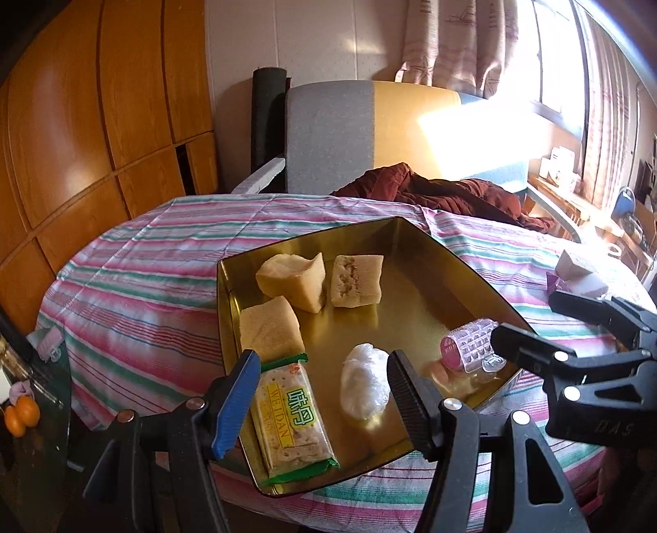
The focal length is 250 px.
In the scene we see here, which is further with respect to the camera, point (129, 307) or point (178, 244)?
point (178, 244)

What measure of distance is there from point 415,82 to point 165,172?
123.0 cm

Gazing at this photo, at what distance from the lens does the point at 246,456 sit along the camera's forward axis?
129 millimetres

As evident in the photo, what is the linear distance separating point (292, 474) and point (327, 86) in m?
1.198

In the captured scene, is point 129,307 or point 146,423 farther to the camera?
point 129,307

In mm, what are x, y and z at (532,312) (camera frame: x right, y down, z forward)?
(302, 38, 269)

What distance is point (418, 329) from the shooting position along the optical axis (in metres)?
0.267

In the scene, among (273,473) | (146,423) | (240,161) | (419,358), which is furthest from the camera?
(240,161)

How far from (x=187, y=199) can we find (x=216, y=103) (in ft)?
3.028

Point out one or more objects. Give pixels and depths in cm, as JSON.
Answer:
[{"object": "cracker packet", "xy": [294, 414], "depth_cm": 18.0}]

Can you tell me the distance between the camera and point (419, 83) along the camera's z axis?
848 millimetres

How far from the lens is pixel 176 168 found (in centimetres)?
93.4

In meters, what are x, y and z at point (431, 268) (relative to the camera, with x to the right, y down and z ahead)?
(0.151, -0.024, 0.328)

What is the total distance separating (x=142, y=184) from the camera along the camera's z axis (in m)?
0.749

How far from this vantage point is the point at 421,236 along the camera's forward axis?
32.8 centimetres

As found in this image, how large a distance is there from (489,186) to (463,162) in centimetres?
36.7

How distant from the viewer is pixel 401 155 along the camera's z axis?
0.904m

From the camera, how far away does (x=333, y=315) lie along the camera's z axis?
292 millimetres
